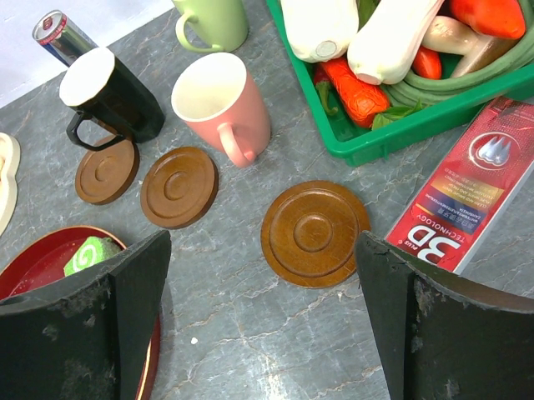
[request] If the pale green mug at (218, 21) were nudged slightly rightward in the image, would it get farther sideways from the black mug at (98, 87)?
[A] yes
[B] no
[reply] A
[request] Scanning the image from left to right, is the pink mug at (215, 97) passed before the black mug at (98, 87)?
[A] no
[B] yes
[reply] A
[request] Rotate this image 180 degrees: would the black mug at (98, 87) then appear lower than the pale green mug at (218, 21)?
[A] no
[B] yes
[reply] A
